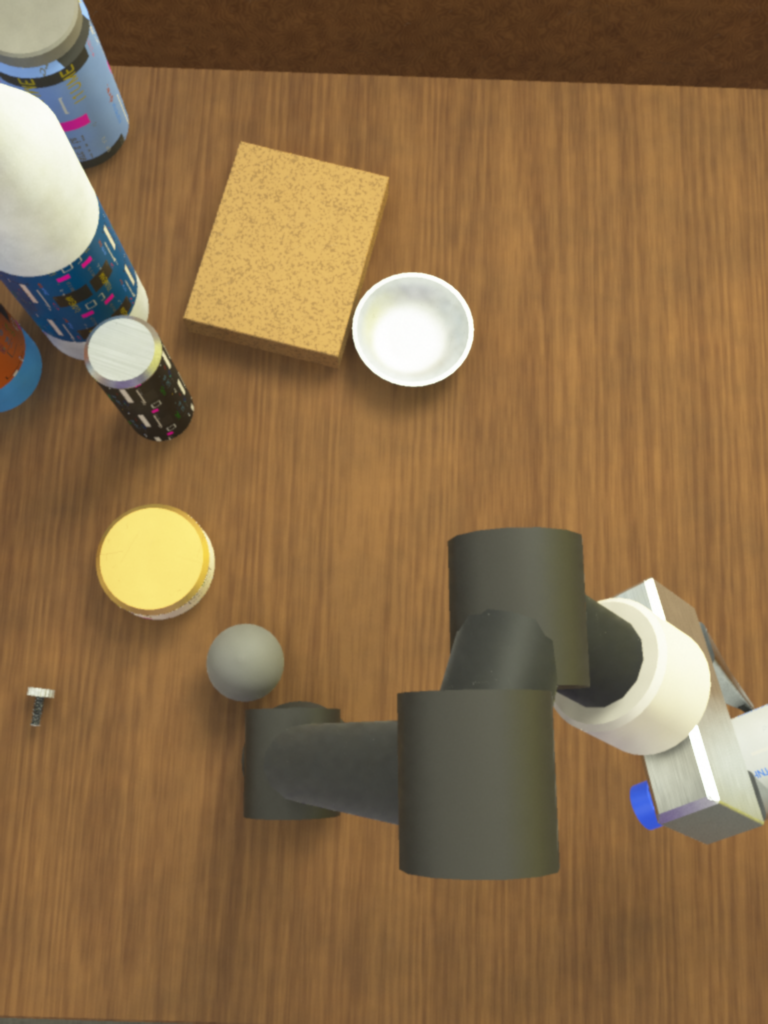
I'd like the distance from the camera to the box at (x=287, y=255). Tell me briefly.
Roughly 31.9 in from the viewpoint.
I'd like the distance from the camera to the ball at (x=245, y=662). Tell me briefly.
Roughly 28.0 in from the viewpoint.
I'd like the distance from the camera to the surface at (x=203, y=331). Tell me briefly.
Roughly 32.0 in from the viewpoint.
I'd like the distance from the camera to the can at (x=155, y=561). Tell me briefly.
Roughly 29.4 in from the viewpoint.
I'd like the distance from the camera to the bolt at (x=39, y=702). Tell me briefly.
Roughly 29.3 in from the viewpoint.
